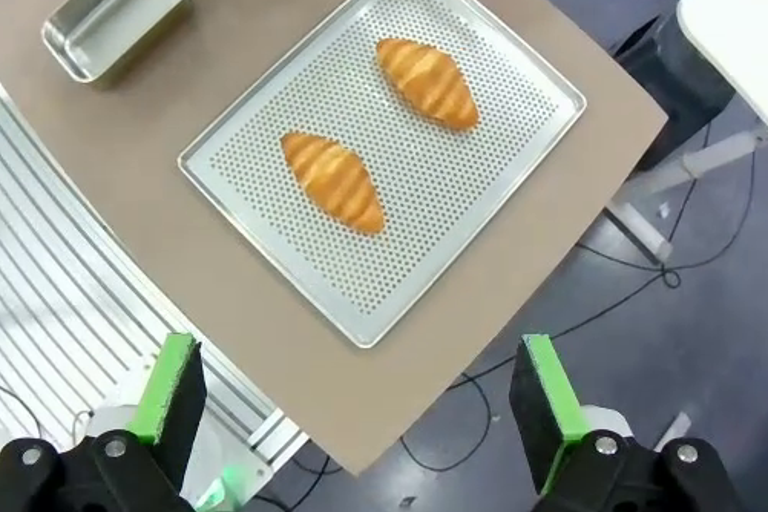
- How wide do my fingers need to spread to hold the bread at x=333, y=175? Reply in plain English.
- 66 millimetres
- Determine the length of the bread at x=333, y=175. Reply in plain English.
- I make the bread at x=333, y=175 about 145 millimetres.
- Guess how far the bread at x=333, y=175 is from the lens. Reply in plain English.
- I'd estimate 586 millimetres.
